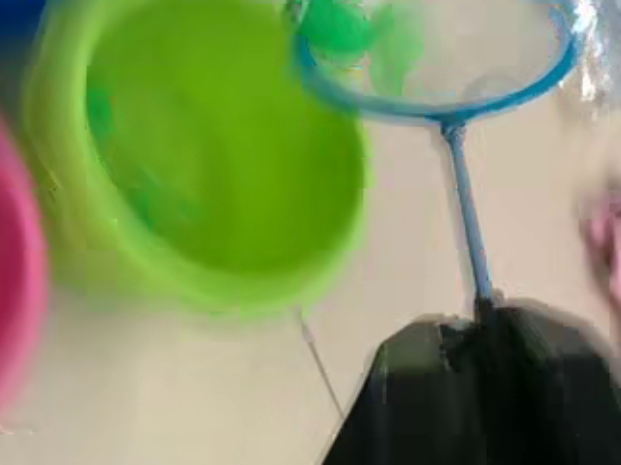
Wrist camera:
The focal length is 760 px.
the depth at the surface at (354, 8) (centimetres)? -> Its depth is about 21.3 cm.
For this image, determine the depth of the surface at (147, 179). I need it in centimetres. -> 29.2 cm.
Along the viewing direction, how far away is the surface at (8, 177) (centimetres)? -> Estimated at 20.2 cm.
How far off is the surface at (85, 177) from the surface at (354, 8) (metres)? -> It comes to 0.085 m.
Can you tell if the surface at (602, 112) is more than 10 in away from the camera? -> Yes
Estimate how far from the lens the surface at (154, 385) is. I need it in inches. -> Its depth is about 11.7 in.
